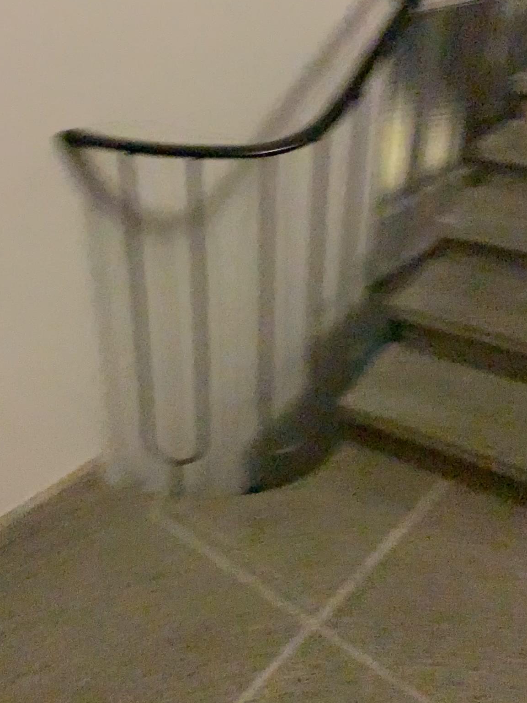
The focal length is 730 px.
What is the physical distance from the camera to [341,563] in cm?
172

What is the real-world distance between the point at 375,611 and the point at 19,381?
0.93 m

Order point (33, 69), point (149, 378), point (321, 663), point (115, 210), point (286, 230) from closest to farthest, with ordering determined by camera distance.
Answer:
point (33, 69) < point (321, 663) < point (115, 210) < point (149, 378) < point (286, 230)

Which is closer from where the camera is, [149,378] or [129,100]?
[129,100]

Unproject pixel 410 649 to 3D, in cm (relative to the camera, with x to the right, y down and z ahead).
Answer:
(30, 61, 154)

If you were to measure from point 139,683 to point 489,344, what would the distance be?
1.26 meters

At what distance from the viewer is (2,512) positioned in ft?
5.68

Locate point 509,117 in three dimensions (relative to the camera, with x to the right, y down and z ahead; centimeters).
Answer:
(89, -85, 261)

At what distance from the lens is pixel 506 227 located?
2.35 m

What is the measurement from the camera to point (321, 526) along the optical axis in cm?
182

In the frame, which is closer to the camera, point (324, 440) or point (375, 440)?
point (375, 440)

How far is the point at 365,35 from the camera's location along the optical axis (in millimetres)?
2317

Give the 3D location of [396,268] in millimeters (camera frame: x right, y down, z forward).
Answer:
(465, -290, 2544)

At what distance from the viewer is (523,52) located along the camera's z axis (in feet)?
9.30

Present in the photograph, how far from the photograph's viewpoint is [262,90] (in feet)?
6.44

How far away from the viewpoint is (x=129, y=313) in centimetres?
185

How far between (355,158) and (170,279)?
928 mm

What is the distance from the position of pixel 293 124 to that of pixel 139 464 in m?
1.08

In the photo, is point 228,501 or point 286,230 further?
point 286,230

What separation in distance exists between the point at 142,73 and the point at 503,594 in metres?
1.41

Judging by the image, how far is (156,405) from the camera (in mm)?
2076

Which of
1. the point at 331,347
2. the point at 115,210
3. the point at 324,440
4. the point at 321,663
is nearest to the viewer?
the point at 321,663

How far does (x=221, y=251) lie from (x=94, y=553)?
867mm
